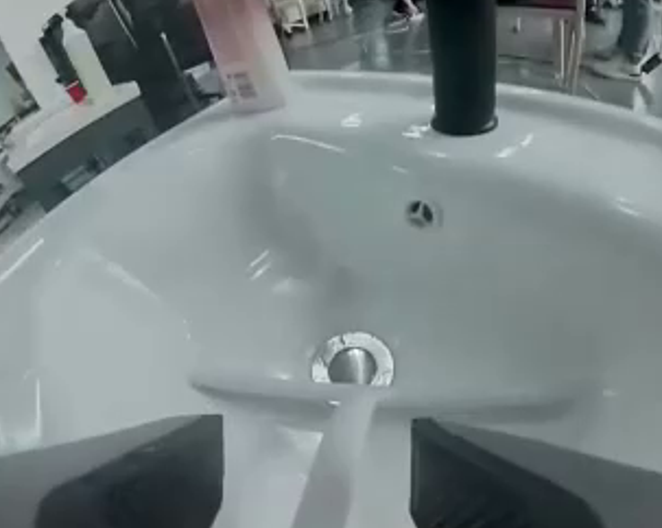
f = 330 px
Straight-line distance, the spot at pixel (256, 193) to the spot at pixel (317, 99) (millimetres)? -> It's about 107 mm.
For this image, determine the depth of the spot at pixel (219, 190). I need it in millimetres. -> 307 mm or so.
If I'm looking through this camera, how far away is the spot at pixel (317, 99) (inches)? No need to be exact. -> It's about 12 in away.
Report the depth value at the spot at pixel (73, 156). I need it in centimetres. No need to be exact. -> Maybe 75 cm.
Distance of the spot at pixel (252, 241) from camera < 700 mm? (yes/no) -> Yes
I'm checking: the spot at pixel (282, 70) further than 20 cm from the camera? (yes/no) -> Yes
